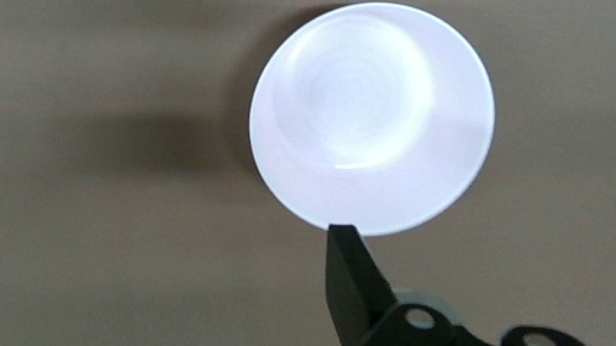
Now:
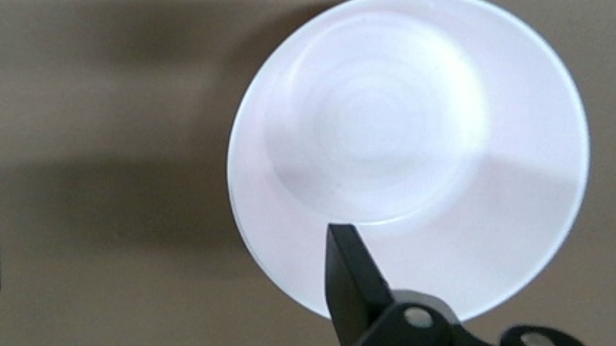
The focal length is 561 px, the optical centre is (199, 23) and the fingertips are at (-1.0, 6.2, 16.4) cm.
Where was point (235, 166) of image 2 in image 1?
[254, 123]
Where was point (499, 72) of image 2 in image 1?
[441, 59]
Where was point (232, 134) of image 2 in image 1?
[253, 100]
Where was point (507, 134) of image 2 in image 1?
[446, 103]
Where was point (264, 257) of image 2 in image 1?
[275, 187]
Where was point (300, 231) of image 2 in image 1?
[298, 170]
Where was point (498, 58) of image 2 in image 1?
[439, 49]
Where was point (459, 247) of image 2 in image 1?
[410, 180]
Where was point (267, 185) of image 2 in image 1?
[275, 136]
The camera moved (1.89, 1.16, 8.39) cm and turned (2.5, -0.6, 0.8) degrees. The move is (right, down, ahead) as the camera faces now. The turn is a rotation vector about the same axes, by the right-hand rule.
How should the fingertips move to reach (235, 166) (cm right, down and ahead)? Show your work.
Match in image 1: (254, 123)
Lens distortion: small
Without the rotation = (254, 123) rotated by (-2.5, 0.6, -0.8) degrees = (262, 148)
Disparity in x = 262 - 235 = 27 px
Pixels from centre = 262 - 199 = 63 px
Depth = (focal length * move right - pixels from centre * move ahead) / disparity = (561 * 1.89 - 63 * 8.39) / 27 = (1060.29 - 528.57) / 27 = 531.72 / 27 = 19.7 cm
Right of the camera = (x - centre x) * depth / focal length = (235 - 199) * 19.7 / 561 = 1.3 cm
Down from the camera = (y - centre y) * depth / focal length = (166 - 23) * 19.7 / 561 = 5.0 cm
Offset = (right, down, depth) - fingertips = (1.3, 5.0, 19.7) - (-1.0, 6.2, 16.4) = (2.3, -1.2, 3.3) cm
Would the fingertips close on that exact spot? no
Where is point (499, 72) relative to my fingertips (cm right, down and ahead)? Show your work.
Match in image 1: (441, 59)
Lens distortion: small
Without the rotation = (441, 59) rotated by (-2.5, 0.6, -0.8) degrees = (450, 80)
Disparity in x = 450 - 499 = -49 px
Pixels from centre = 450 - 199 = 251 px
Depth = (focal length * move right - pixels from centre * move ahead) / disparity = (561 * 1.89 - 251 * 8.39) / (-49) = (1060.29 - 2105.89) / (-49) = -1045.6 / (-49) = 21.3 cm
Right of the camera ~ 11.5 cm
Down from the camera ~ 1.9 cm
Offset = (right, down, depth) - fingertips = (11.5, 1.9, 21.3) - (-1.0, 6.2, 16.4) = (12.5, -4.3, 4.9) cm
Would the fingertips close on that exact spot? no
